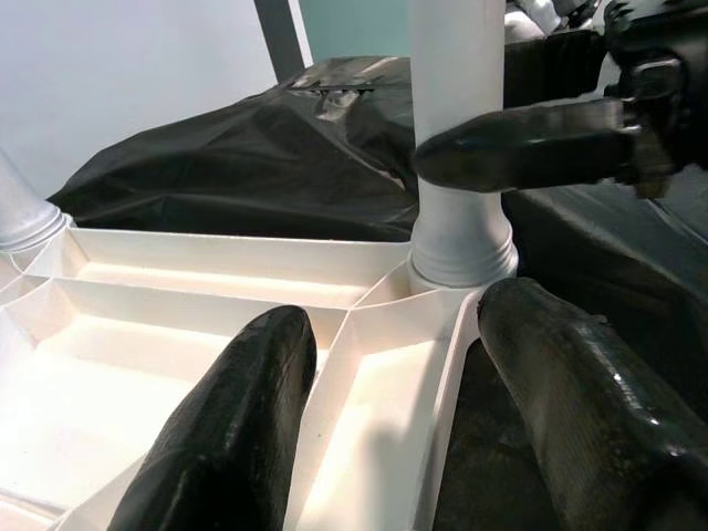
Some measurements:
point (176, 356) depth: 26.0 centimeters
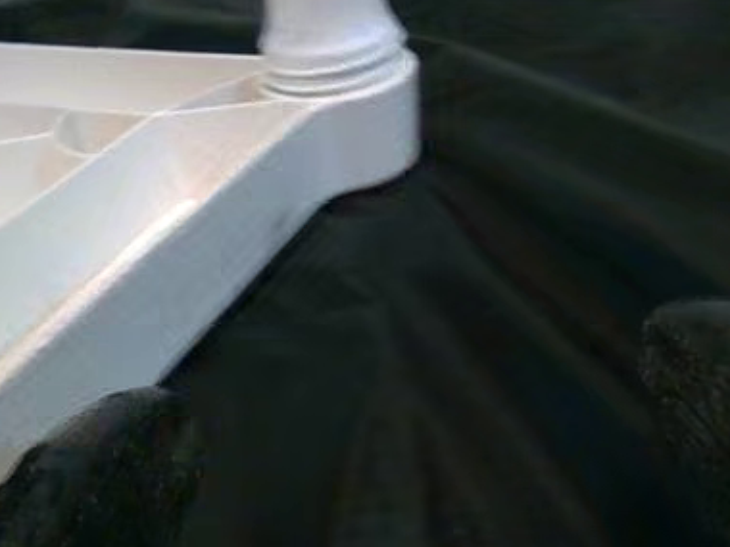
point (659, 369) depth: 9.8 centimeters
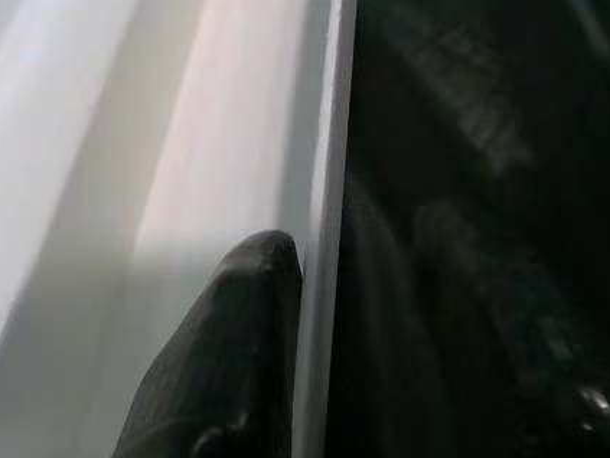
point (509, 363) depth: 6.3 centimeters
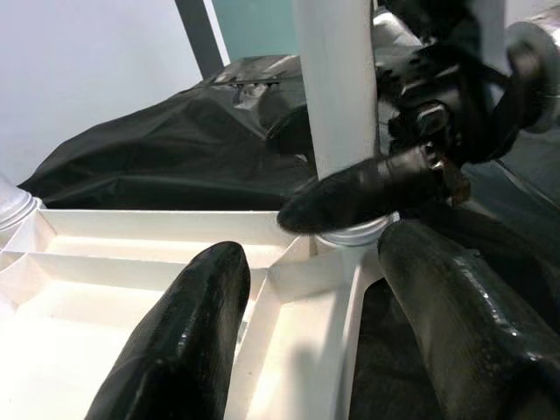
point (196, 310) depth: 6.6 centimeters
